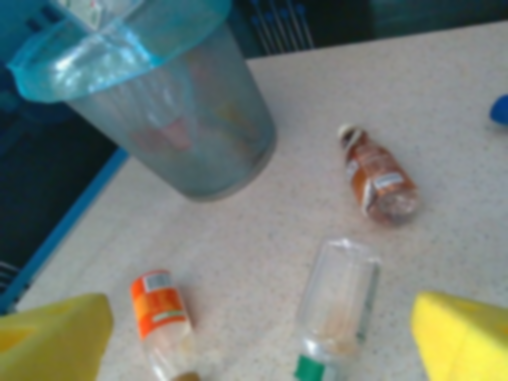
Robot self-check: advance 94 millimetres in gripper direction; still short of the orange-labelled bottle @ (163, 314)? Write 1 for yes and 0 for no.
1

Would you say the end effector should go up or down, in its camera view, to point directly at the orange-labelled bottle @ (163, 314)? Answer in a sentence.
In this camera frame, the fingers aim at the orange-labelled bottle @ (163, 314) once they move down.

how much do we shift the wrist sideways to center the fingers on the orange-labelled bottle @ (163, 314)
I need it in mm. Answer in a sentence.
In the left-right direction, the orange-labelled bottle @ (163, 314) is displaced from the claw by 108 millimetres to the left.

